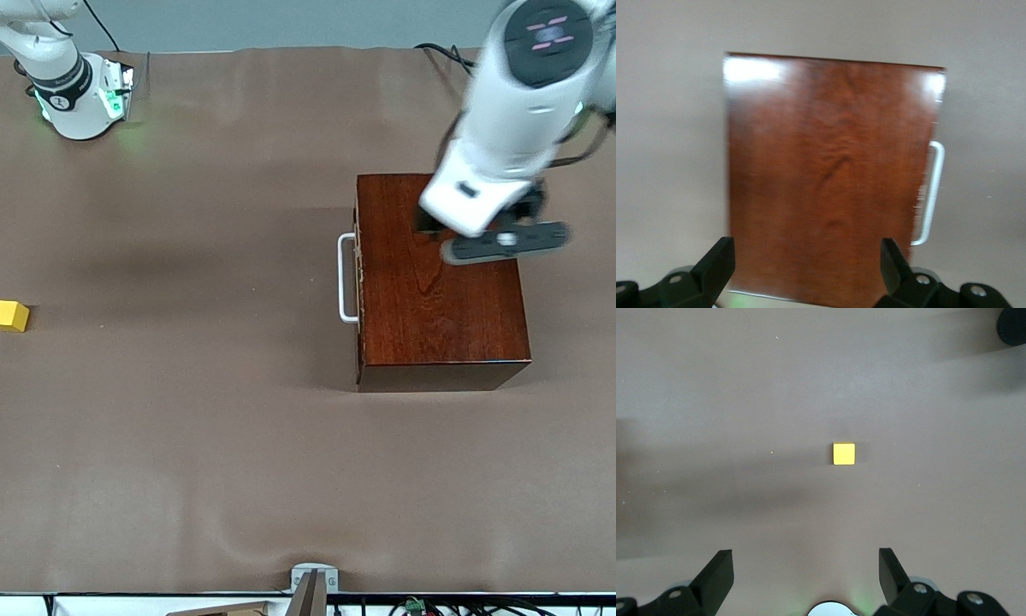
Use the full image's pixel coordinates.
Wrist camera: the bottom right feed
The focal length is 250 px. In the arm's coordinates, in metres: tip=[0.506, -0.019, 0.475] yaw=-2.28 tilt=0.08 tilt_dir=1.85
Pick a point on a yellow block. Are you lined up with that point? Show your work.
Yellow block: at (844, 453)
Going straight down, the gripper lands at: (824, 452)
Gap right in the image ~ 0.051 m
Gap up in the image ~ 0.004 m
Image right, in the arm's axes = (cos(yaw), sin(yaw)) = (cos(-2.28), sin(-2.28)) = (-0.651, -0.759)
Image up, in the arm's axes = (-sin(yaw), cos(yaw)) = (0.759, -0.651)
Move = gap right * image right + gap up * image up = 0.051 * (-0.651, -0.759) + 0.004 * (0.759, -0.651) = (-0.030, -0.041) m
Goal = tip + move = (0.506, -0.019) + (-0.030, -0.041) = (0.476, -0.060) m
Distance to move = sqrt((-0.030)**2 + (-0.041)**2) = 0.051 m
Lined up (within 0.02 m)? 0.051 >= 0.02, so no
